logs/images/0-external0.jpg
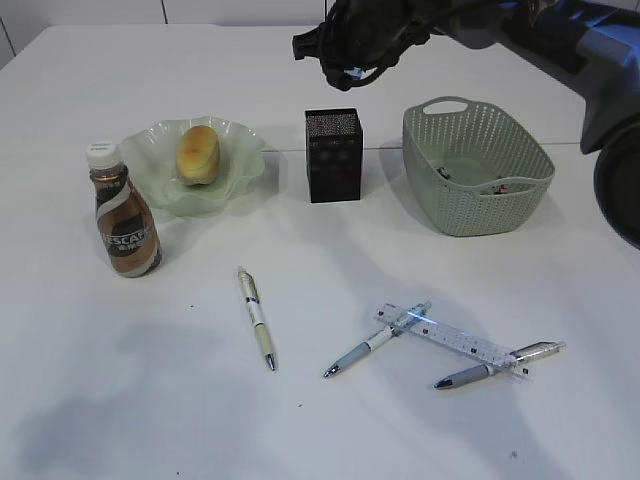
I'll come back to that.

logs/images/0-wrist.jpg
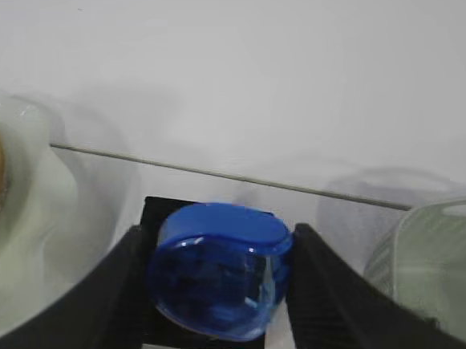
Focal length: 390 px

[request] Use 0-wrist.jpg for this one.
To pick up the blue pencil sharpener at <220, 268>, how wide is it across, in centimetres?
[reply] 3.8
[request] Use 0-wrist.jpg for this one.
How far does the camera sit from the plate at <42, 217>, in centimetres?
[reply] 31.0
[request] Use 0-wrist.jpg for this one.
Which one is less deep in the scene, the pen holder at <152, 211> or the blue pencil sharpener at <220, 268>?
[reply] blue pencil sharpener
